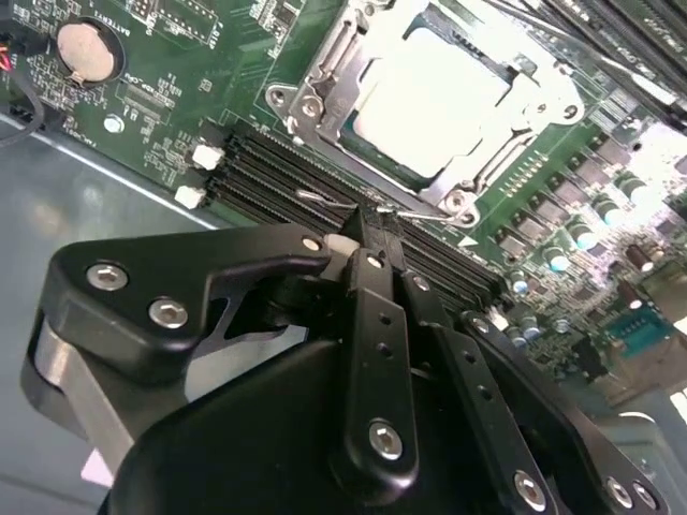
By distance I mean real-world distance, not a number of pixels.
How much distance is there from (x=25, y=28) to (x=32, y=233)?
3.08 inches

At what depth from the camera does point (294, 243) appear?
10.8 cm

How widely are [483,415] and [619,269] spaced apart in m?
0.159

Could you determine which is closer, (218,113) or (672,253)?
(218,113)

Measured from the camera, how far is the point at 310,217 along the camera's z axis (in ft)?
0.617

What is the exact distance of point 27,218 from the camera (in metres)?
0.168

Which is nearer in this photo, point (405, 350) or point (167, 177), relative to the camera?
point (405, 350)

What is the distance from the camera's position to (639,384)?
0.660 feet

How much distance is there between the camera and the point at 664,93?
149 mm

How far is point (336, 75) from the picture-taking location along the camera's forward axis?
150 mm

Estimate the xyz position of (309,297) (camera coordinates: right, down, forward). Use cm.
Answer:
(-0.8, 1.1, 11.0)

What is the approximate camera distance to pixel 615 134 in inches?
6.30

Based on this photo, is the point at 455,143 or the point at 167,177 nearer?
the point at 455,143

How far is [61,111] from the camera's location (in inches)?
6.70

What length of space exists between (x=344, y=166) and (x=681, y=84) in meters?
0.122

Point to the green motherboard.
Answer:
[172,64]

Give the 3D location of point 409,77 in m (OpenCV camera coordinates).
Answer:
(0.024, -0.061, 0.147)

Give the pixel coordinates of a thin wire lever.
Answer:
[413,215]

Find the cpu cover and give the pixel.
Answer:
[322,79]
